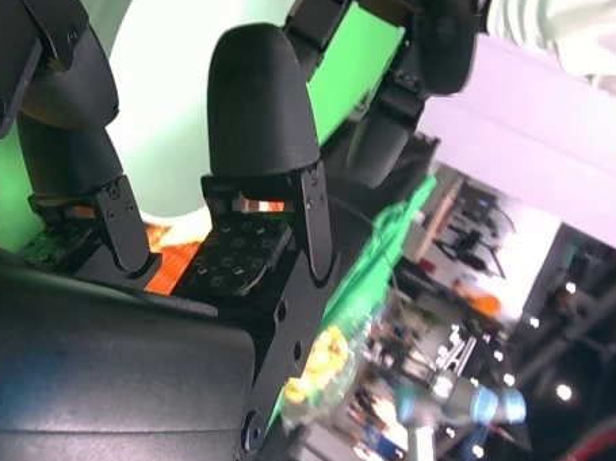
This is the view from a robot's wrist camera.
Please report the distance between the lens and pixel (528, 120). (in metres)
2.316 metres.
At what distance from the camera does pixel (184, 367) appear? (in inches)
2.7 inches.
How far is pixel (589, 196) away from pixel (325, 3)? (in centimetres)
248.4 centimetres.
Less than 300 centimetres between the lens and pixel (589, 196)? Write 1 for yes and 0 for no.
1
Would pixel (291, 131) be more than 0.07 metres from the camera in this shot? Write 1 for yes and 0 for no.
1
